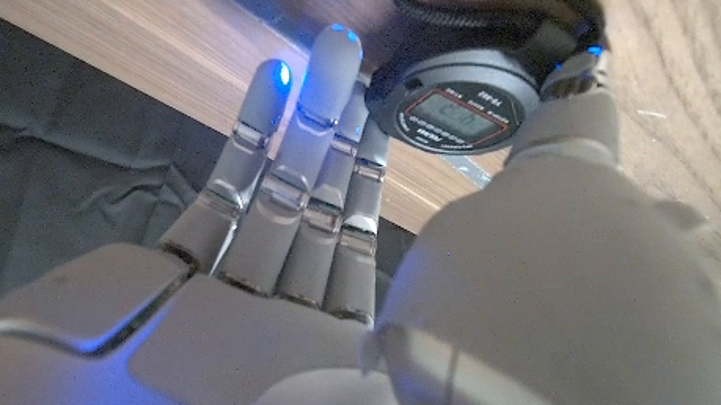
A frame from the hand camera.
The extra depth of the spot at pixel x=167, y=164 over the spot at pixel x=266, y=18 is 0.20 m.
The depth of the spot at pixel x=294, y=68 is 0.17 m.
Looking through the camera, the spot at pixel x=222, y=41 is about 0.18 m away.
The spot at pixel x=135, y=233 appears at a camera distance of 0.32 m.
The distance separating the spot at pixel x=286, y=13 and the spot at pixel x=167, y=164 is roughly 0.27 m.
